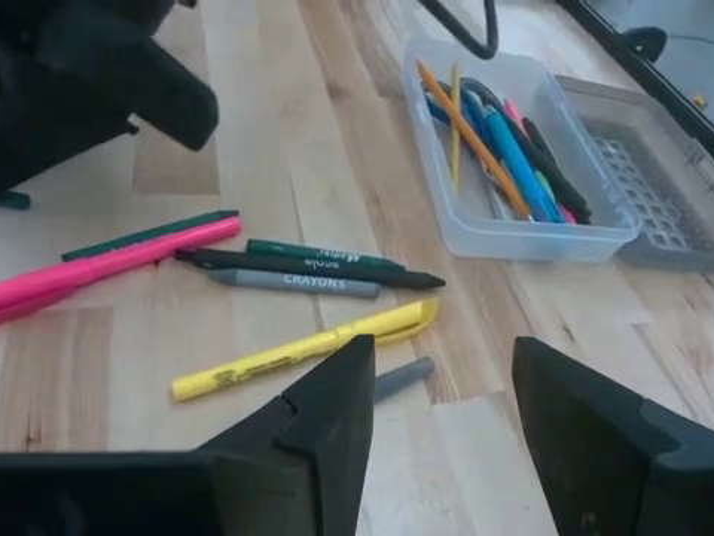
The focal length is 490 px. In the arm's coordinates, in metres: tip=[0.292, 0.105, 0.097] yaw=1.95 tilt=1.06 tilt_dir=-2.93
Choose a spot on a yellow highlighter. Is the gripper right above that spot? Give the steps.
Yellow highlighter: at (400, 322)
Going straight down, the gripper lands at: (344, 491)
Error right in the picture ≈ 0.022 m
Error up in the picture ≈ 0.084 m
Picture right, in the arm's axes = (cos(yaw), sin(yaw)) = (cos(1.95), sin(1.95)) = (-0.370, 0.929)
Picture up, in the arm's axes = (-sin(yaw), cos(yaw)) = (-0.929, -0.370)
Move = error right × picture right + error up × picture up = 0.022 × (-0.370, 0.929) + 0.084 × (-0.929, -0.370) = (-0.086, -0.011) m
Target = tip + move = (0.292, 0.105) + (-0.086, -0.011) = (0.206, 0.094) m
Length of the move = √((-0.086)² + (-0.011)²) = 0.087 m
Lined up (within 0.02 m)? 0.087 ≥ 0.02, so no
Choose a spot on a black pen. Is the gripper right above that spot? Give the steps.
Black pen: at (214, 259)
Going straight down, the gripper lands at: (344, 491)
Error right in the picture ≈ -0.076 m
Error up in the picture ≈ 0.104 m
Picture right, in the arm's axes = (cos(yaw), sin(yaw)) = (cos(1.95), sin(1.95)) = (-0.370, 0.929)
Picture up, in the arm's axes = (-sin(yaw), cos(yaw)) = (-0.929, -0.370)
Move = error right × picture right + error up × picture up = -0.076 × (-0.370, 0.929) + 0.104 × (-0.929, -0.370) = (-0.068, -0.109) m
Target = tip + move = (0.292, 0.105) + (-0.068, -0.109) = (0.224, -0.004) m
Length of the move = √((-0.068)² + (-0.109)²) = 0.128 m
Lined up (within 0.02 m)? 0.128 ≥ 0.02, so no
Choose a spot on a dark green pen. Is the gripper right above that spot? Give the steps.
Dark green pen: at (258, 246)
Going straight down, the gripper lands at: (344, 491)
Error right in the picture ≈ -0.057 m
Error up in the picture ≈ 0.120 m
Picture right, in the arm's axes = (cos(yaw), sin(yaw)) = (cos(1.95), sin(1.95)) = (-0.370, 0.929)
Picture up, in the arm's axes = (-sin(yaw), cos(yaw)) = (-0.929, -0.370)
Move = error right × picture right + error up × picture up = -0.057 × (-0.370, 0.929) + 0.120 × (-0.929, -0.370) = (-0.090, -0.097) m
Target = tip + move = (0.292, 0.105) + (-0.090, -0.097) = (0.202, 0.008) m
Length of the move = √((-0.090)² + (-0.097)²) = 0.132 m
Lined up (within 0.02 m)? 0.132 ≥ 0.02, so no
